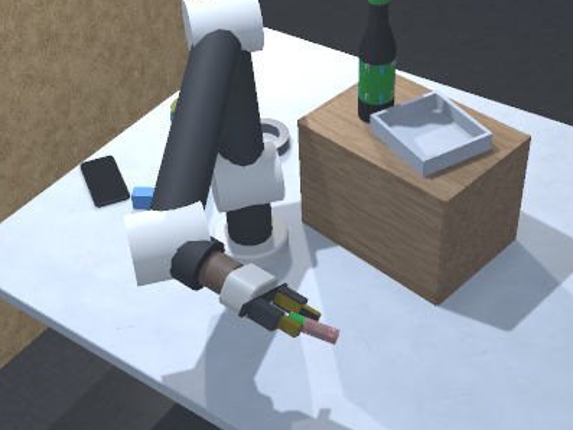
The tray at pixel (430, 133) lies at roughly 154 centimeters from the camera.
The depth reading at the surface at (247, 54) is 149 centimeters.
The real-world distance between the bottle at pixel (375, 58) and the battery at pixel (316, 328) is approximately 47 centimeters.
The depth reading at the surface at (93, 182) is 184 centimeters.
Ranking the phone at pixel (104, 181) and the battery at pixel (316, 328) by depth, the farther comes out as the phone.
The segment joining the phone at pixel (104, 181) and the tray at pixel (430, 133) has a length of 66 centimeters.
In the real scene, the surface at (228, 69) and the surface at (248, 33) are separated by 7 centimeters, point to point.
